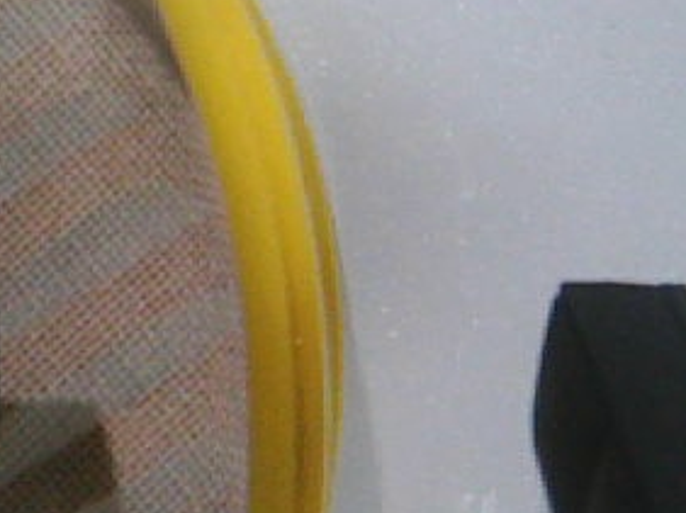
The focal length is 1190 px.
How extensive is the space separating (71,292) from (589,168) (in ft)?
0.26

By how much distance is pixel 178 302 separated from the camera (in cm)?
15.5

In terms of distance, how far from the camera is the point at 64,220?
0.15 metres

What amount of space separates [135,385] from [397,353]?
44mm

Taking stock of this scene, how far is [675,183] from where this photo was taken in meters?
0.18

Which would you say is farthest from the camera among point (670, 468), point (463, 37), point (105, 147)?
point (463, 37)

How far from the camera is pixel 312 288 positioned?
124 mm

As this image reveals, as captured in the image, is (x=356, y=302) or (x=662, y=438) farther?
(x=356, y=302)

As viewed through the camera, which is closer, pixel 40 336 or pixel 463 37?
pixel 40 336

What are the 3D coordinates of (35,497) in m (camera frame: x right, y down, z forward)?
(-0.040, 0.031, 0.159)

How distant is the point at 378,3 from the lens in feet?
0.59

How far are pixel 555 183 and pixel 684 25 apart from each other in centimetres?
3.0

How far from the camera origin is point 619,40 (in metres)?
0.18

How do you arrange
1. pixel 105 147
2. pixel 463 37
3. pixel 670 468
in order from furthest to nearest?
pixel 463 37, pixel 105 147, pixel 670 468

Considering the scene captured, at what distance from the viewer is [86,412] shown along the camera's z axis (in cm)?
15.8

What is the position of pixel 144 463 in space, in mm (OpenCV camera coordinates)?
(-26, 26, 158)

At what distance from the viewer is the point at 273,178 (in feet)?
0.40

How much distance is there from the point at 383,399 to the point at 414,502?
0.60 inches

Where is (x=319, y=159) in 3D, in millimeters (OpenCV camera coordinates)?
(-3, -15, 182)

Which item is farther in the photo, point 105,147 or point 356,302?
point 356,302

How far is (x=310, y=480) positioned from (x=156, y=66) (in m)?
0.06

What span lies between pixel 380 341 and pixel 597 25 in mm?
58

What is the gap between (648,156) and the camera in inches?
7.10
